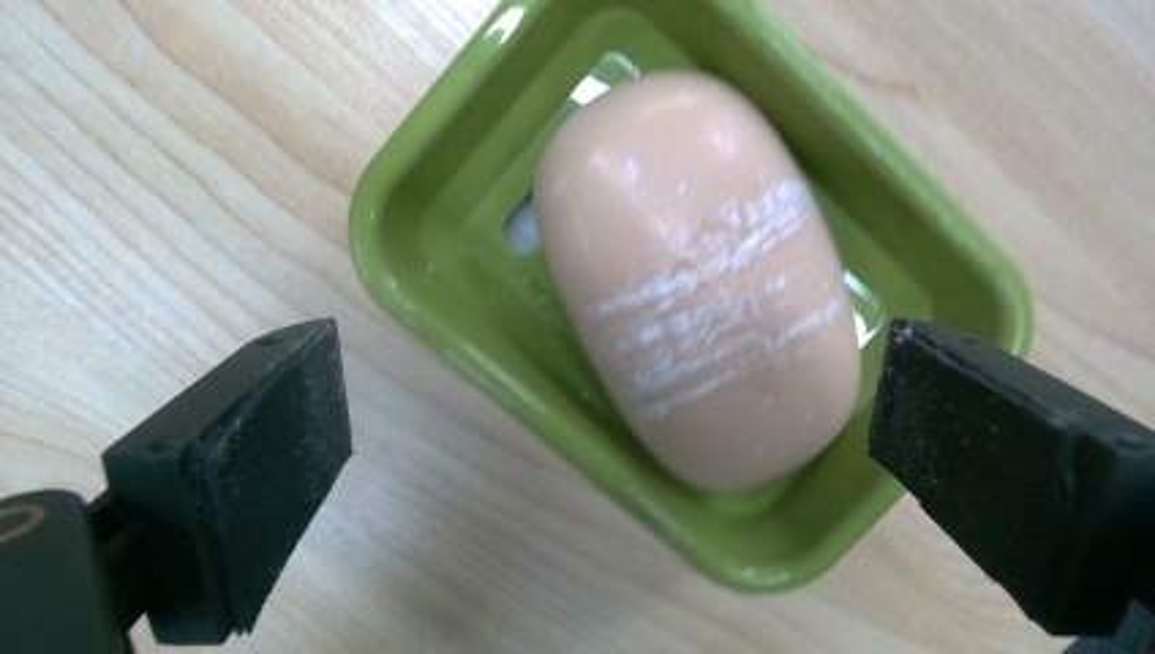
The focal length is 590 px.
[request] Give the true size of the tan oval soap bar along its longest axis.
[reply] roughly 0.085 meters
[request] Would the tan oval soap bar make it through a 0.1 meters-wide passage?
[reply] yep
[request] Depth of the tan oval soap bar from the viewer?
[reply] roughly 0.110 meters
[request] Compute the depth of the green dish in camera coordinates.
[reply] roughly 0.134 meters
